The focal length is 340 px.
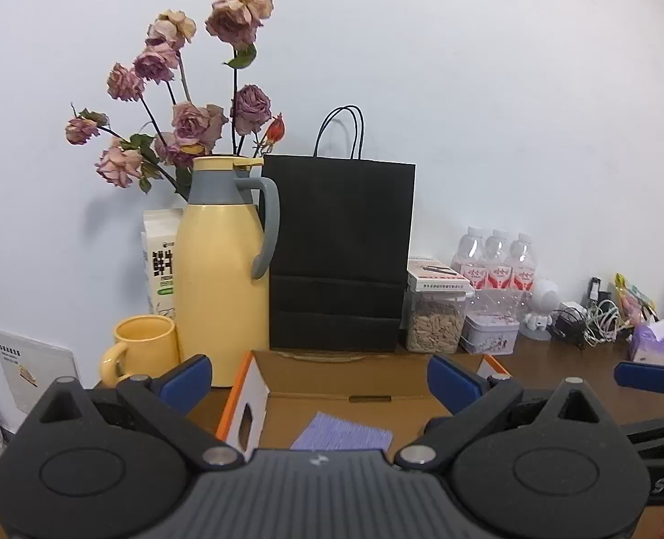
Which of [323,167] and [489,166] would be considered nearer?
[323,167]

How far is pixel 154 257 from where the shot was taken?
0.472 metres

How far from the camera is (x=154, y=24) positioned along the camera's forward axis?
0.345m

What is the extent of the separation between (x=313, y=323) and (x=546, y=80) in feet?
2.477

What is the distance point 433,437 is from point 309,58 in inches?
26.94

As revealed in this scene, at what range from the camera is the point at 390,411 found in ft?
1.350

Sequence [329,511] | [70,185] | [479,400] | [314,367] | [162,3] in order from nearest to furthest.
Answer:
[329,511]
[479,400]
[314,367]
[162,3]
[70,185]

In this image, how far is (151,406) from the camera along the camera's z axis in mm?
74

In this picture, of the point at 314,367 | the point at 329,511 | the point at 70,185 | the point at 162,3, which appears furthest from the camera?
the point at 70,185

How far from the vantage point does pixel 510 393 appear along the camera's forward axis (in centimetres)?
8.2

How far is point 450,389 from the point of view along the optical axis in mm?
114

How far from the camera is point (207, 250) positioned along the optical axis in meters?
0.398

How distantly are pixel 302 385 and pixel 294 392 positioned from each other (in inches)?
0.64

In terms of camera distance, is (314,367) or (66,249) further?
(66,249)

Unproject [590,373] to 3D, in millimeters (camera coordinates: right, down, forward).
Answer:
(499, 197, 486)

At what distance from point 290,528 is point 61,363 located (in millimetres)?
1043

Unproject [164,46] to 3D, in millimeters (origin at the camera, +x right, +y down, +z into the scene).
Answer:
(-223, -304, 343)

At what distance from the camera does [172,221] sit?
49.6 centimetres

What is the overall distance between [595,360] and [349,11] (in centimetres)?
88.8

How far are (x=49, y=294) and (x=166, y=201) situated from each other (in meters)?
0.461

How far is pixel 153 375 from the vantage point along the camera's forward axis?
40.9cm

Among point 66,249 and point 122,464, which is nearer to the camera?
point 122,464

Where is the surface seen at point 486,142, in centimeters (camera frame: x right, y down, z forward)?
(32.4, -26.5, 61.9)
